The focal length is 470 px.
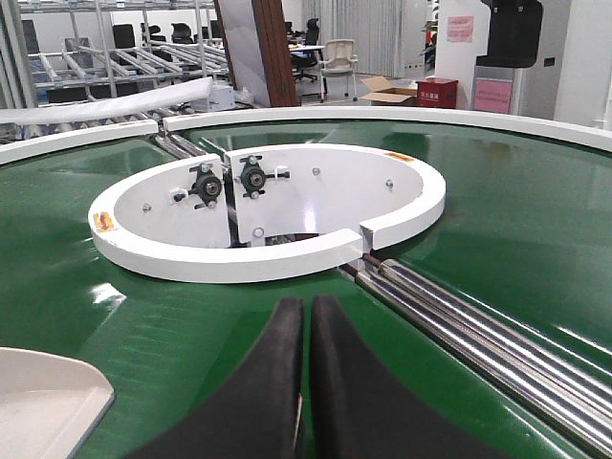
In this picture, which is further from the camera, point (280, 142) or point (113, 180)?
point (280, 142)

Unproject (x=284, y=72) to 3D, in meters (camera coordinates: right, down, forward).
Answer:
(-0.089, -0.614, 2.032)

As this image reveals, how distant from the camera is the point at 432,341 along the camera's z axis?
0.510 m

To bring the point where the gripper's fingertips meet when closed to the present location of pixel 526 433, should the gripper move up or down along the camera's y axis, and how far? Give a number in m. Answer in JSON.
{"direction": "down", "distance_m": 0.149}

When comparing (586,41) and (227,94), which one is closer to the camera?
(227,94)

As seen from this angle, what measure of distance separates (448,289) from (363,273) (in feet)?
0.363

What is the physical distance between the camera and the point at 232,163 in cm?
110.1

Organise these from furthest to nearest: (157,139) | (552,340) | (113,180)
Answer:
1. (157,139)
2. (113,180)
3. (552,340)

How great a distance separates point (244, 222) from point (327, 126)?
0.520 metres

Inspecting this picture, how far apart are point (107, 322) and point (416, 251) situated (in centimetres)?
42.5

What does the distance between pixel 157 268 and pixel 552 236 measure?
0.580 m

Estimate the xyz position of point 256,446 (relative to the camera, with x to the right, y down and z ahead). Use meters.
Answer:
(-0.006, 0.029, 0.060)

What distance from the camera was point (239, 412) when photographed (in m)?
0.070

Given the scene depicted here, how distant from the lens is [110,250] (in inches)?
26.87

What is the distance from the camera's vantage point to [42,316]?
1.903 feet

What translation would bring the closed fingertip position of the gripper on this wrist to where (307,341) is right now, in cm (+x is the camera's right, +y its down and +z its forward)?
(0.0, 0.2, -0.1)

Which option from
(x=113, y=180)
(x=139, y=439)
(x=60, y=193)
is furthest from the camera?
(x=113, y=180)

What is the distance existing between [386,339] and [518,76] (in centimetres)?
301.2

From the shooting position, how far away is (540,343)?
1.626 ft

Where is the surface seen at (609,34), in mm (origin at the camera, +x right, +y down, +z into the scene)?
(1880, -1121, 2949)

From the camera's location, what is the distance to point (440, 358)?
18.98 inches

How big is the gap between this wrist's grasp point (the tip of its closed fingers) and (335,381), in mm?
40

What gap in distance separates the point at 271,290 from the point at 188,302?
10.3 cm

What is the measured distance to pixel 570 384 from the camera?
0.441m

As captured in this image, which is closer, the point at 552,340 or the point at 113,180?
the point at 552,340

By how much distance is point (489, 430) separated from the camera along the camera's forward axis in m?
0.398

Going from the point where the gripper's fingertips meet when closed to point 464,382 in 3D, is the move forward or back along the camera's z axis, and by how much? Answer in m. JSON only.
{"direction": "forward", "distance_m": 0.329}
